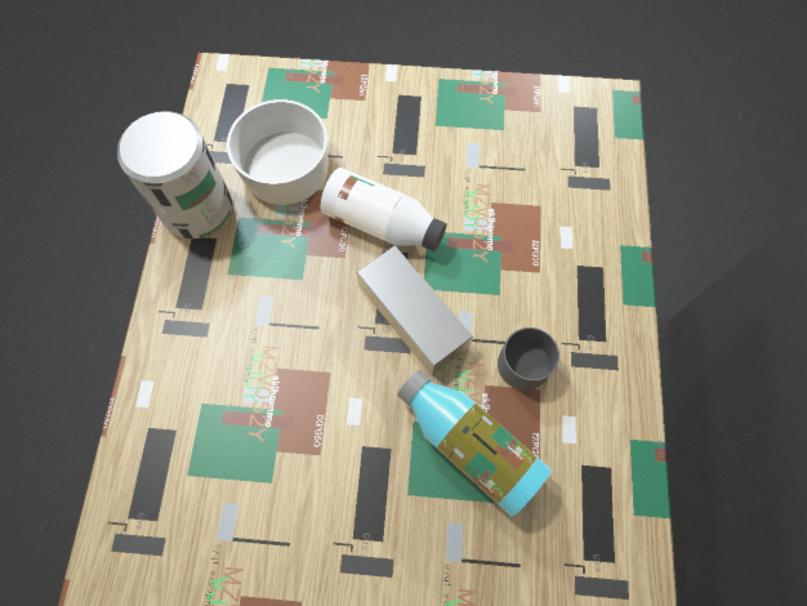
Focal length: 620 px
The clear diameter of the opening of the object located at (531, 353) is 5 cm.
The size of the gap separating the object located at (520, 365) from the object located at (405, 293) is 3 cm.
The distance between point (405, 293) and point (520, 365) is 13 cm.
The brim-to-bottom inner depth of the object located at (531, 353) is 3 cm.
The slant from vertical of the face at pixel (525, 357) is 90°.
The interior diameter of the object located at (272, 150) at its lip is 9 cm.
